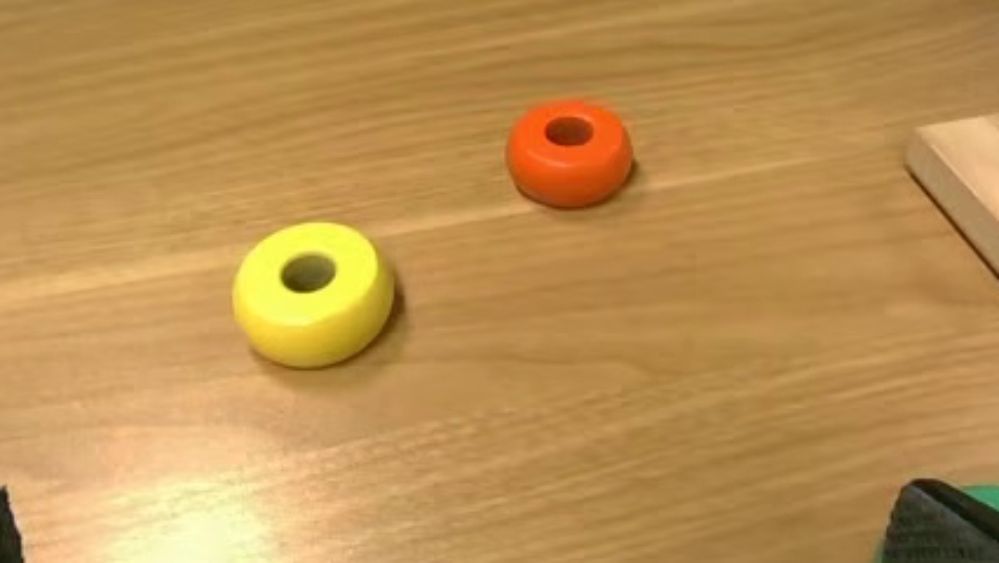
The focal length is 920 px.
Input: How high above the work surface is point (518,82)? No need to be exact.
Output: Its height is 0in.
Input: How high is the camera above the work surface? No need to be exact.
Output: The camera is at 8in.
